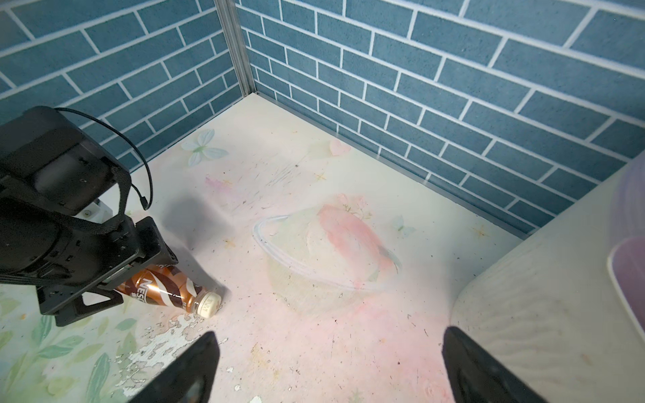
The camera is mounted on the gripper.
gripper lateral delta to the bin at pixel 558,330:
18.5 centimetres right
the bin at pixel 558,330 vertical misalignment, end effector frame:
7.4 centimetres down
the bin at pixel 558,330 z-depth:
18.0 centimetres
